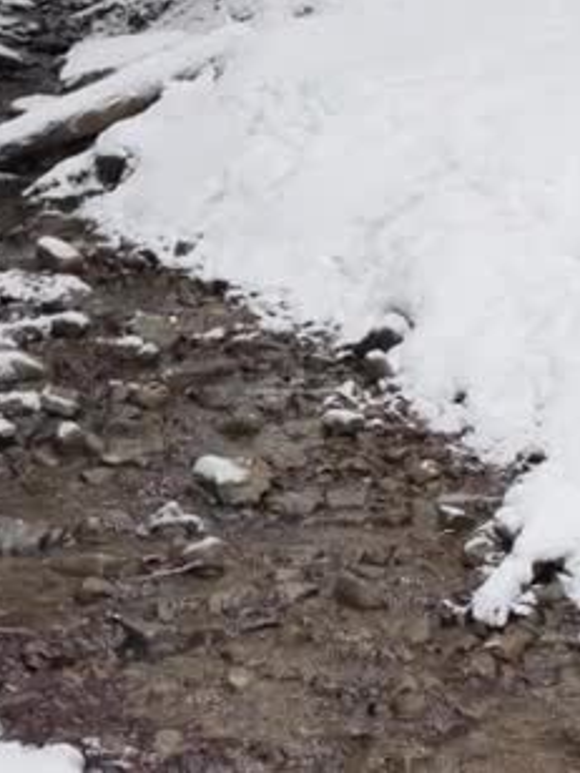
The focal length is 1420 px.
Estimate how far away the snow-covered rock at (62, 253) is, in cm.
1046.1
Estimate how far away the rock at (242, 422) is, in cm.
828.9
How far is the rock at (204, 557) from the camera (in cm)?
695.3
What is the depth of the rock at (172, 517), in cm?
730.9
